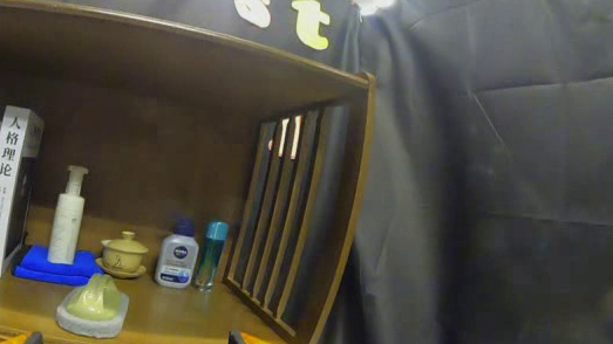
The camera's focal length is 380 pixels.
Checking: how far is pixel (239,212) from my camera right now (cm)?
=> About 73.2 centimeters.
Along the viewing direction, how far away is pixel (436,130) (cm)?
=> About 118.3 centimeters.
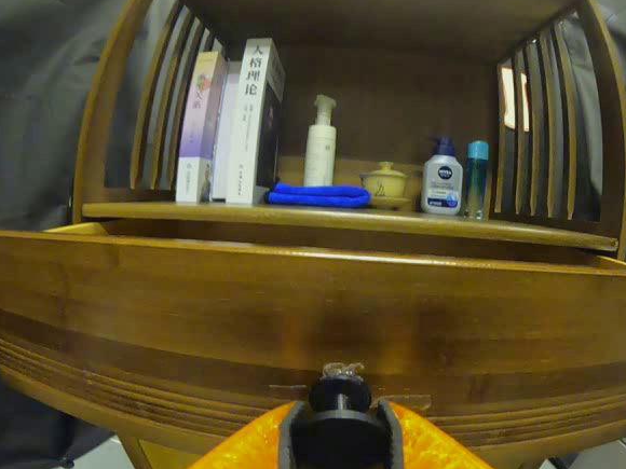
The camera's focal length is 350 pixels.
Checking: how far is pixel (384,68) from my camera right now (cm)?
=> About 58.8 centimeters.
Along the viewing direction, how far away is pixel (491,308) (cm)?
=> About 13.1 centimeters.
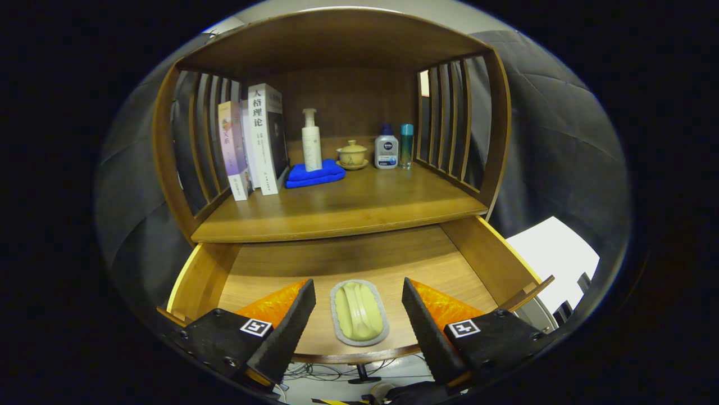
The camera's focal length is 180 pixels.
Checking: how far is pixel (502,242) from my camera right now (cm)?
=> About 22.4 centimeters.
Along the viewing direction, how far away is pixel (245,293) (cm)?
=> About 25.0 centimeters.
